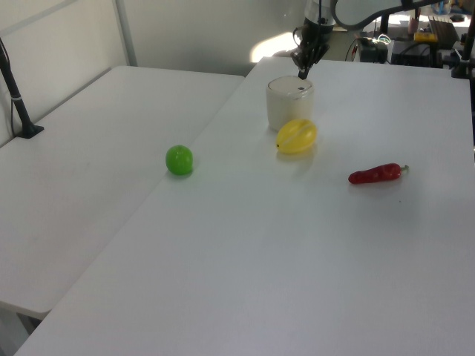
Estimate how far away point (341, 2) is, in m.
0.95
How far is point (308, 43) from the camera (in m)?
1.15
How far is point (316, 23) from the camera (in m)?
1.09
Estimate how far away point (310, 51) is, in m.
1.17
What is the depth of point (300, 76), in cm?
124.7
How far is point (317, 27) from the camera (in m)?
1.11
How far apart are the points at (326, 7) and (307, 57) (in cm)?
15.4
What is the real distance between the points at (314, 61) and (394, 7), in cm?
32.8
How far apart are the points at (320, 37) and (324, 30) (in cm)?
2.1
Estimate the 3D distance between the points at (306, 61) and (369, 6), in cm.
29.0
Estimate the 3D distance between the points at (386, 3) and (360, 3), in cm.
5.1
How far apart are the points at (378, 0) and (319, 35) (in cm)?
22.1
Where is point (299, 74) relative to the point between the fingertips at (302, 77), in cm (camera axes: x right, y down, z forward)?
-1.0, -0.5, -1.5
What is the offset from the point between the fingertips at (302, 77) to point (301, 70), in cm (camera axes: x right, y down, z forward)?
-0.6, -1.3, -2.6
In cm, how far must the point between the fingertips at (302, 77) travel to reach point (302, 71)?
3.1
